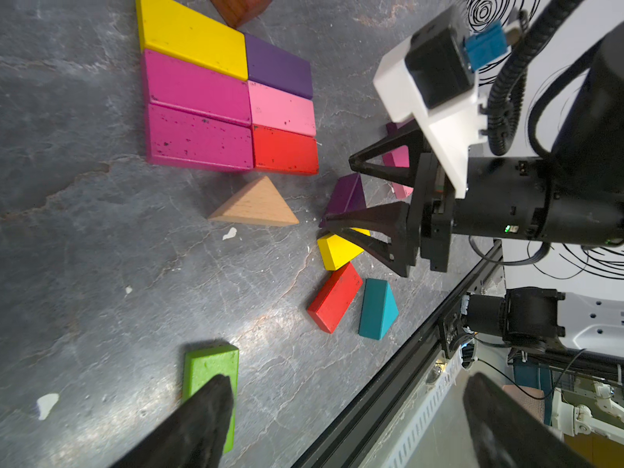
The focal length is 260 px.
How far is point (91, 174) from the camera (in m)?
0.138
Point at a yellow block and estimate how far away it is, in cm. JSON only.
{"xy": [176, 31], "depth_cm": 15.6}
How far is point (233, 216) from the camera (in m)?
0.165
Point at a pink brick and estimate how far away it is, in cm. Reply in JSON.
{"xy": [283, 111], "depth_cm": 20.8}
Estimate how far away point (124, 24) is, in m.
0.149
